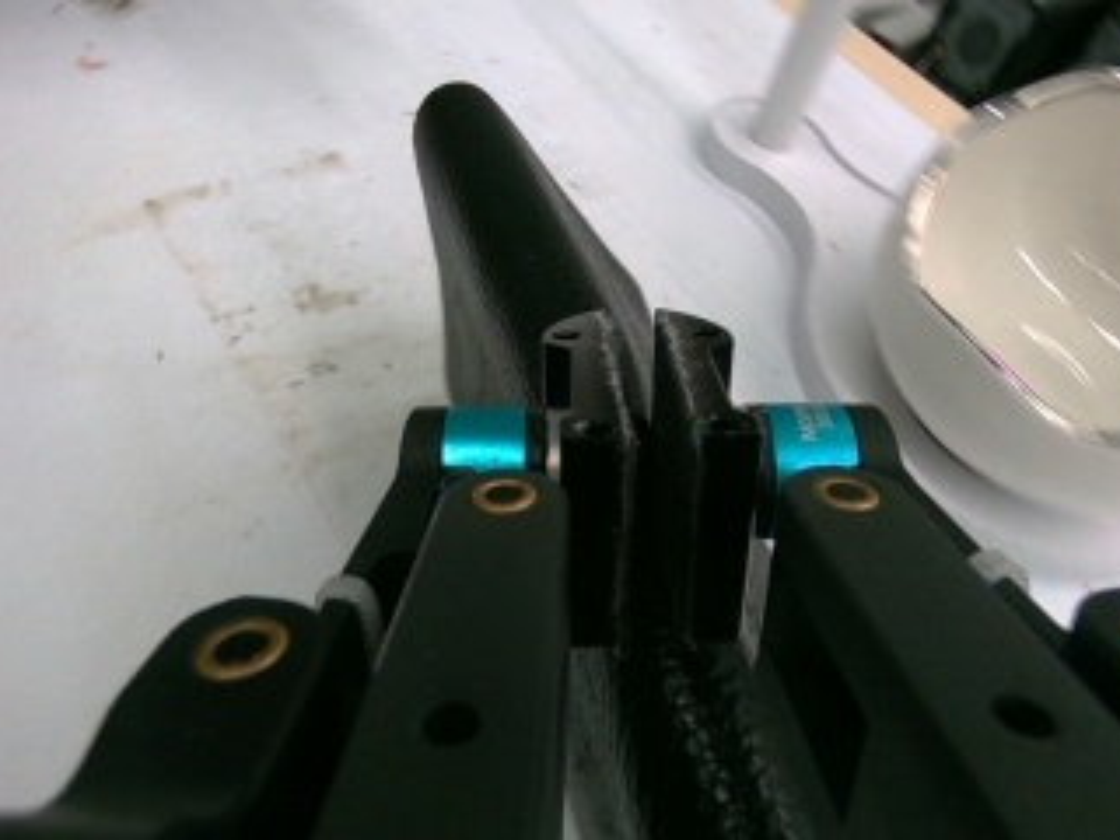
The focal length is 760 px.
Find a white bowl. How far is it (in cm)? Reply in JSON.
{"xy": [1093, 313], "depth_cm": 26.4}
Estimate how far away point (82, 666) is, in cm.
18.5
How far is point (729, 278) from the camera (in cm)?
30.4
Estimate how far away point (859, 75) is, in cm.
41.6
